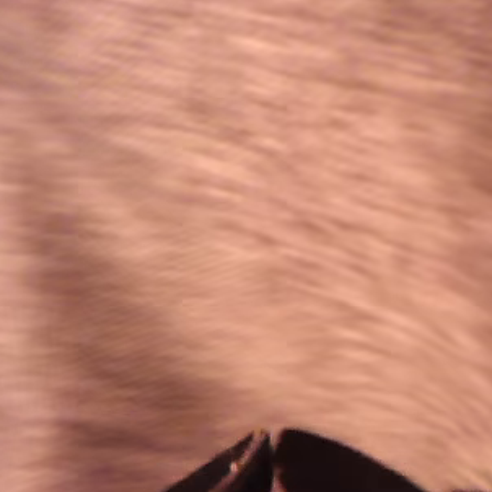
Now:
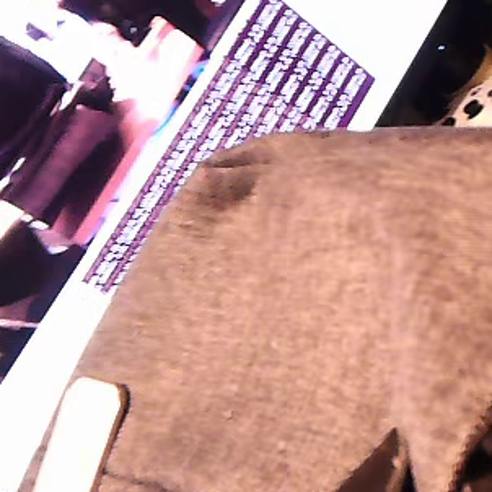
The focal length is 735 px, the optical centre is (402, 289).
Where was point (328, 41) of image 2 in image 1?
out of view
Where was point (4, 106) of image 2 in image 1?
out of view
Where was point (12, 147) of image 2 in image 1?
out of view
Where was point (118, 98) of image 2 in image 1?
out of view
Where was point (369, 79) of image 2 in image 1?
out of view
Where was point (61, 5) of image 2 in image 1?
out of view
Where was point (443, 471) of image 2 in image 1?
moved
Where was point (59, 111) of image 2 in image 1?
out of view
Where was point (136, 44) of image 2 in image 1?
out of view
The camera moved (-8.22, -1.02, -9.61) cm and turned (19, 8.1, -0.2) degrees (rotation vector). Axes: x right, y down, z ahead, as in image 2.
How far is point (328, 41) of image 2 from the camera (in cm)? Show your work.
Match in image 1: out of view, so can't triangulate
Depth by eye ~ 61.3 cm
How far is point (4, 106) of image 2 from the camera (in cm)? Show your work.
Match in image 1: out of view, so can't triangulate
Depth by eye ~ 51.0 cm
